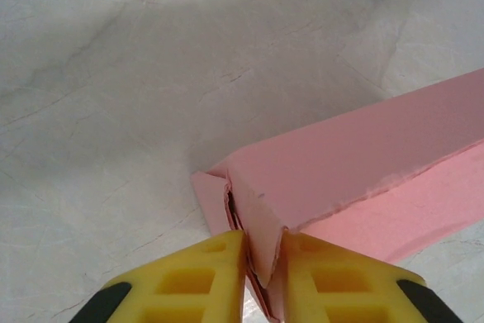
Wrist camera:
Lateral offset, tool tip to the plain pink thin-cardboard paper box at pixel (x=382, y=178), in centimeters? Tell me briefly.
For the plain pink thin-cardboard paper box: 3.2 cm right.

